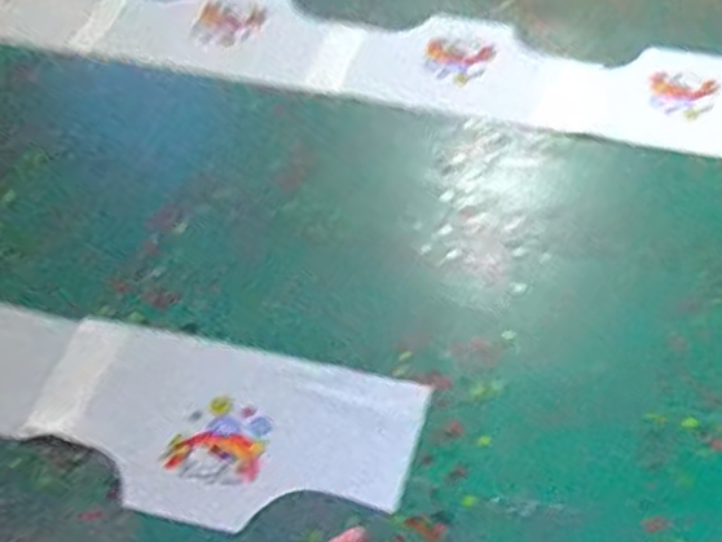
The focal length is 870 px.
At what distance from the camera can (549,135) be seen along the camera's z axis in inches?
37.35

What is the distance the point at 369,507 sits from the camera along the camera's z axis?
2.267ft

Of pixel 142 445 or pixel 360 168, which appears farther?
pixel 360 168

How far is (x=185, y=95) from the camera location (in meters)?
1.024

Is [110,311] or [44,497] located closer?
[44,497]

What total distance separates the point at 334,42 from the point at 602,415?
21.76 inches

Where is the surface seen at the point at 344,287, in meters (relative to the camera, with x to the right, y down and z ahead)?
(-0.012, 0.018, 0.846)

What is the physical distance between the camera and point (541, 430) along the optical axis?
2.362 feet

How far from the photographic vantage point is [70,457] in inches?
29.50

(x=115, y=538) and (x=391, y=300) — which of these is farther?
(x=391, y=300)

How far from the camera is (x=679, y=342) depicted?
0.754 m

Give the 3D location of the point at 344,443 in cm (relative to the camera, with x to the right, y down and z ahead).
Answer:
(-1.2, 14.4, 72.8)

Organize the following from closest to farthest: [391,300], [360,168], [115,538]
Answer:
[115,538], [391,300], [360,168]

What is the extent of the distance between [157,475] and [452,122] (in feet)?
1.583

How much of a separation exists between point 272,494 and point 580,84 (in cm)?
57.6

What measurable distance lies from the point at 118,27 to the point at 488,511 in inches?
26.92

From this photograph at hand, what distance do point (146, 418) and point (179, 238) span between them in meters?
0.207

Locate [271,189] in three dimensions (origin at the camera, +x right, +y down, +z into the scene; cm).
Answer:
(-8.7, -8.0, 93.5)

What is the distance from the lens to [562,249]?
0.845 meters

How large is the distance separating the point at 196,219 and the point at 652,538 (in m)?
0.539

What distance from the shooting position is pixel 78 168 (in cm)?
95.3

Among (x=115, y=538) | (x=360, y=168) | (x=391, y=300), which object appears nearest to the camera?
(x=115, y=538)

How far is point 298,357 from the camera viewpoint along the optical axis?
0.787m
